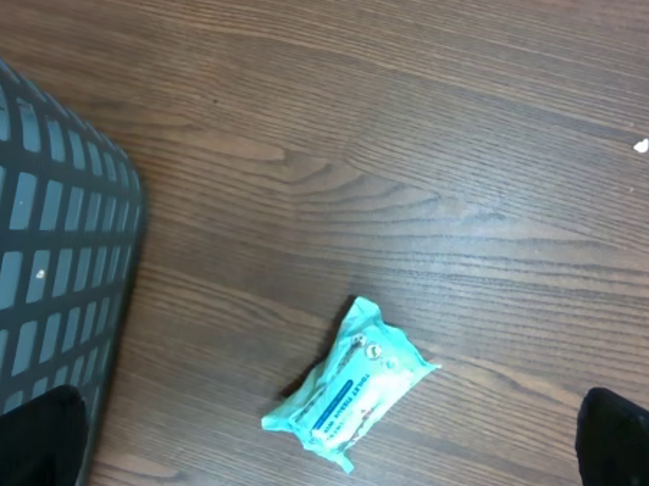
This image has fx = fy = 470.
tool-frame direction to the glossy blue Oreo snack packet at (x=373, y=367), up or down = down
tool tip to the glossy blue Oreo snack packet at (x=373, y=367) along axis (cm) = 21
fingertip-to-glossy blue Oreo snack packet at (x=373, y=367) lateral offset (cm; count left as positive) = -4
